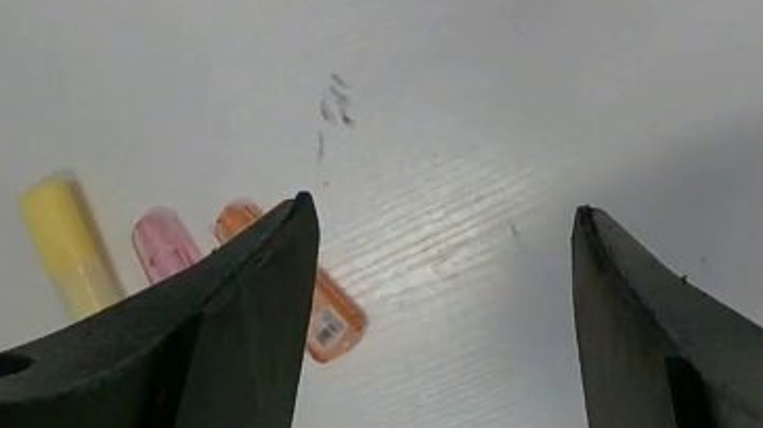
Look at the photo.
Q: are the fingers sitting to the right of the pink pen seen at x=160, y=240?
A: Yes.
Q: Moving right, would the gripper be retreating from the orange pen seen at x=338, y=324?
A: Yes.
